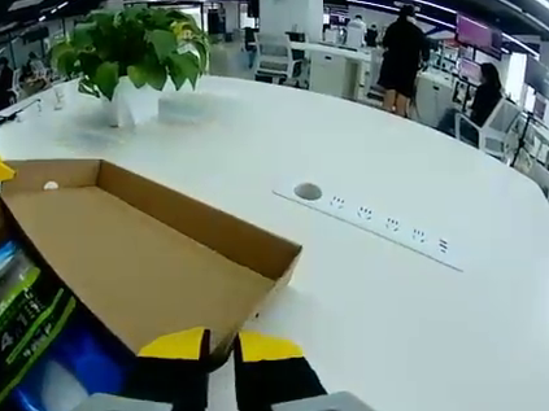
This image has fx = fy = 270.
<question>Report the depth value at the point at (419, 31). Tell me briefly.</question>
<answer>That's 181.8 cm.</answer>
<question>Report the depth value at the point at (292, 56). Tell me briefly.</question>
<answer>That's 291.6 cm.</answer>
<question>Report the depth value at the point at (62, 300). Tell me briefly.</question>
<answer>That's 12.8 cm.</answer>
